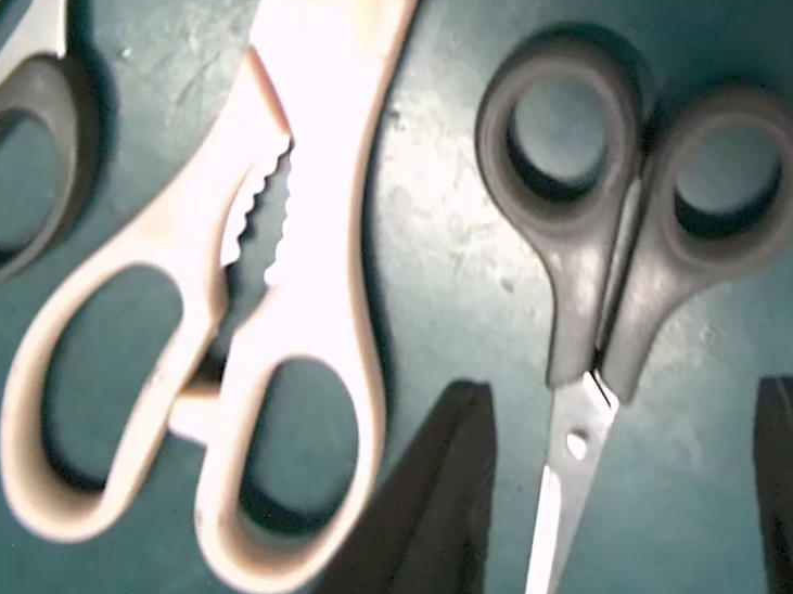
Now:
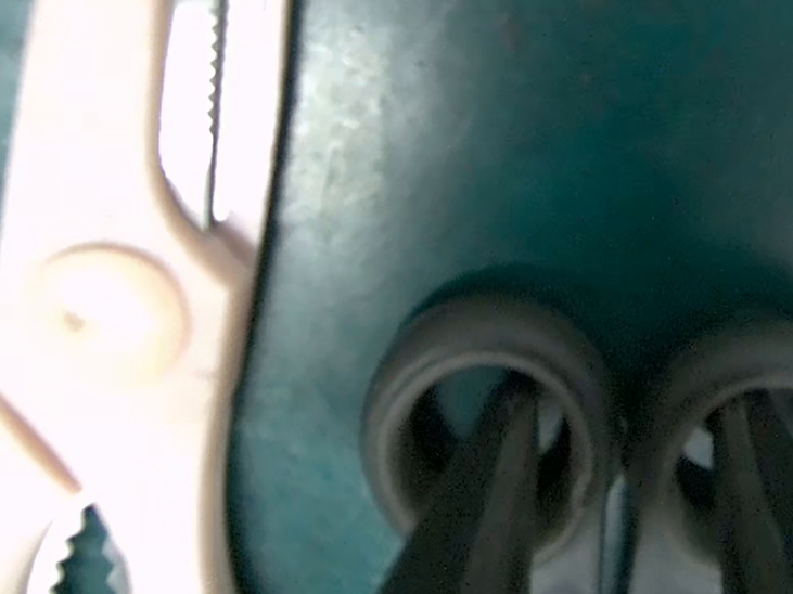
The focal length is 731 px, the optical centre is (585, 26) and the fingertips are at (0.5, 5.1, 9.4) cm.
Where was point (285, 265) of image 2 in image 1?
[434, 7]
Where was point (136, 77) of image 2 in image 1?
out of view
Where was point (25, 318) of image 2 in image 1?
out of view
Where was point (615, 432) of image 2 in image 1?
[634, 143]
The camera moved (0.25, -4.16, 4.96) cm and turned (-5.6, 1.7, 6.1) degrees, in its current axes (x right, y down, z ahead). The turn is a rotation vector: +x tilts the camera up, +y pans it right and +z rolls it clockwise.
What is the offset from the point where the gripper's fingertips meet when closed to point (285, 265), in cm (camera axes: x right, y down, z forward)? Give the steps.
Match in image 1: (434, 7)
Lens distortion: small
Without the rotation = (434, 7) rotated by (5.6, -1.7, -6.1) degrees = (405, -48)
Parallax in y = -48 - 265 = -313 px
Pixels from centre = -48 - 26 = -74 px
Depth = (focal length * move down - pixels from centre * move ahead) / parallax = (731 * (-4.16) - (-74) * 4.96) / (-313) = (-3040.96 - (-367.04)) / (-313) = -2673.92 / (-313) = 8.5 cm
Right of the camera ~ -3.5 cm
Down from the camera ~ 2.6 cm
From the fingertips = (right, down, depth) - fingertips = (-3.5, 2.6, 8.5) - (0.5, 5.1, 9.4) = (-4.0, -2.5, -0.9) cm
Would closing now pinch that exact spot? no
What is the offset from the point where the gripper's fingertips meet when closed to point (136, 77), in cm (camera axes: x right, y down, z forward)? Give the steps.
Match in image 1: out of view, so can't triangulate
Depth ~ 7.9 cm
Right of the camera = (x - centre x) * depth / focal length = (136 - 585) * 7.9 / 731 = -4.9 cm
Down from the camera = (y - centre y) * depth / focal length = (77 - 26) * 7.9 / 731 = 0.6 cm
From the fingertips = (right, down, depth) - fingertips = (-4.9, 0.6, 7.9) - (0.5, 5.1, 9.4) = (-5.4, -4.5, -1.5) cm
Would closing now pinch that exact spot? no
